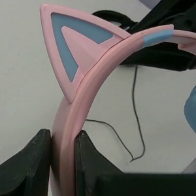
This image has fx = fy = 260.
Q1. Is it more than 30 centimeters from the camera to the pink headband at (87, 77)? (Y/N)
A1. N.

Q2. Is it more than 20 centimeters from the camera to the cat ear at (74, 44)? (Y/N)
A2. N.

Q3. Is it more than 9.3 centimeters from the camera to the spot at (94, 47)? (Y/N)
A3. Y.

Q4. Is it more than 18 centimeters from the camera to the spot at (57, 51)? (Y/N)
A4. N.

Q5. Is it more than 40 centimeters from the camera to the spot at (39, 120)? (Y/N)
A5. Y.

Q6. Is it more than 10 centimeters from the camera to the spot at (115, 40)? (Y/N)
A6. Y.

